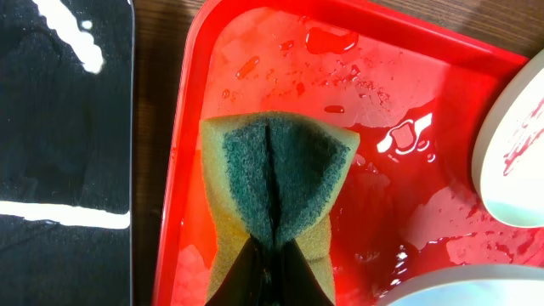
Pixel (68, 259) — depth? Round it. roughly 19 centimetres
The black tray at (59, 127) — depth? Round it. roughly 16 centimetres
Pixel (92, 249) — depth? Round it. roughly 19 centimetres
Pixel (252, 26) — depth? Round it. roughly 16 centimetres
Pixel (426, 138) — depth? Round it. roughly 21 centimetres
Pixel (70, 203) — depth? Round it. roughly 17 centimetres
